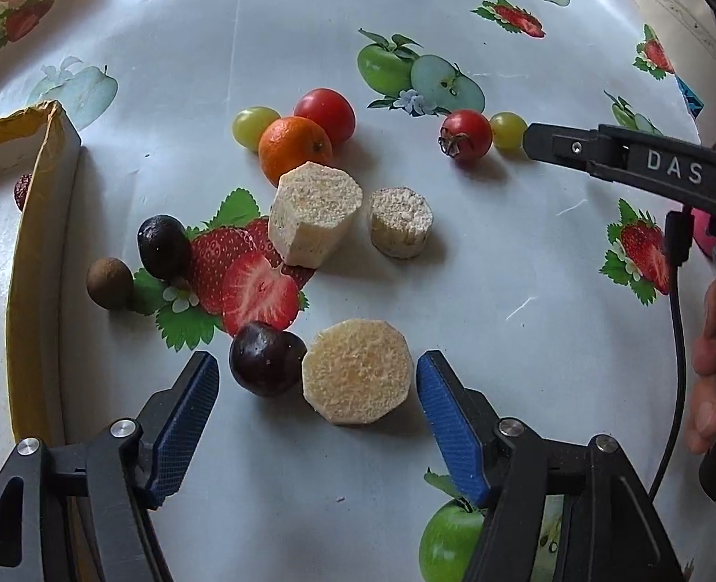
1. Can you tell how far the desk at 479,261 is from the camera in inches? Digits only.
6.6
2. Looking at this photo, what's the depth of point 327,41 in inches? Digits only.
7.8
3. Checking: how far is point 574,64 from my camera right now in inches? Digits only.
10.1
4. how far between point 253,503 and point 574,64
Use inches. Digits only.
16.8
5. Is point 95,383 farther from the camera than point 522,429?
yes
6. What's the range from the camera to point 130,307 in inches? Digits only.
5.3
